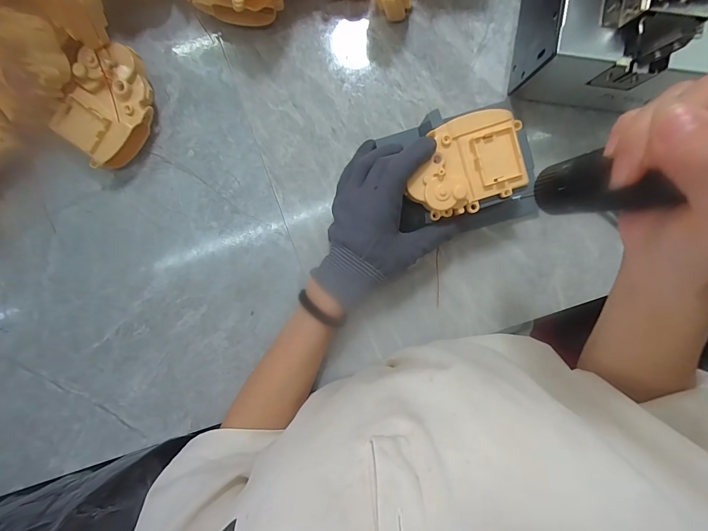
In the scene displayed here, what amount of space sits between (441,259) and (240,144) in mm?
230

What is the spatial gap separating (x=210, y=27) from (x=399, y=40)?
0.599 feet

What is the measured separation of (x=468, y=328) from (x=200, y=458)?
27.3 cm

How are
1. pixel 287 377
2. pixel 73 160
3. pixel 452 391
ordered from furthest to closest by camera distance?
pixel 73 160 > pixel 287 377 > pixel 452 391

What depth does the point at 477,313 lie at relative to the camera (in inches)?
13.73

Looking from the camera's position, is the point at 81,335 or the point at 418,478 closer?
the point at 418,478

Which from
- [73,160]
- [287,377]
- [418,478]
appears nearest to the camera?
[418,478]

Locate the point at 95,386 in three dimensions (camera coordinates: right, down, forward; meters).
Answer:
(-0.267, 0.125, 0.353)

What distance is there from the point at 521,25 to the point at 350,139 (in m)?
0.19

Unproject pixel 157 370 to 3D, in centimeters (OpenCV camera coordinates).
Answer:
(-20.2, 10.8, 35.1)

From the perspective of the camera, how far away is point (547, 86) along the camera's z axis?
0.32 meters

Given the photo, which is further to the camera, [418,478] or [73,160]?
[73,160]

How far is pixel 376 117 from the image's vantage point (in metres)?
0.33

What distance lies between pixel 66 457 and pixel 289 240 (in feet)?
1.09

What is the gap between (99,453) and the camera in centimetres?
35.8

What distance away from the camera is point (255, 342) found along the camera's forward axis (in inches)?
13.77

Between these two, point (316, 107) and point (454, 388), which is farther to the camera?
point (316, 107)

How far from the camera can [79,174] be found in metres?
0.34

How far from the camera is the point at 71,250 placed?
34.4 cm

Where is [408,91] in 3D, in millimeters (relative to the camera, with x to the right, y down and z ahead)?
(53, -170, 332)

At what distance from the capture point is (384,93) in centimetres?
33.1

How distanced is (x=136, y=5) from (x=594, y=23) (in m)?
0.39

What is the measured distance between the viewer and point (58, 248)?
344 millimetres
